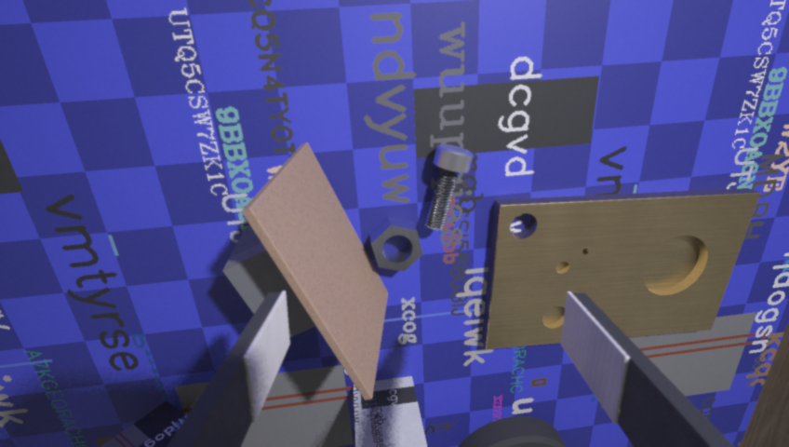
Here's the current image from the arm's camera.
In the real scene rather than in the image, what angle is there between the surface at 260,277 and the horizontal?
roughly 0 deg
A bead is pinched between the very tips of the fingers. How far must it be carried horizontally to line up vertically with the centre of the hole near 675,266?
roughly 7.2 inches
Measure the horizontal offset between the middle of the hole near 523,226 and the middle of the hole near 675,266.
roughly 4.2 inches
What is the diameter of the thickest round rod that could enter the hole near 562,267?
roughly 0.3 inches
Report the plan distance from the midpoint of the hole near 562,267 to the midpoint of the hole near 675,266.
roughly 2.9 inches
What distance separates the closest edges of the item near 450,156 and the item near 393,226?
roughly 0.2 inches
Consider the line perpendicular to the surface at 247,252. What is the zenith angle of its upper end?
roughly 90 deg
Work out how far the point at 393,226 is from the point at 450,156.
roughly 1.9 inches
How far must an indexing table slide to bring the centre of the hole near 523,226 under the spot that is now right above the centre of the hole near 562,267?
roughly 1.6 inches
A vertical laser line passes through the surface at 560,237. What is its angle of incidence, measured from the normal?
roughly 0 deg
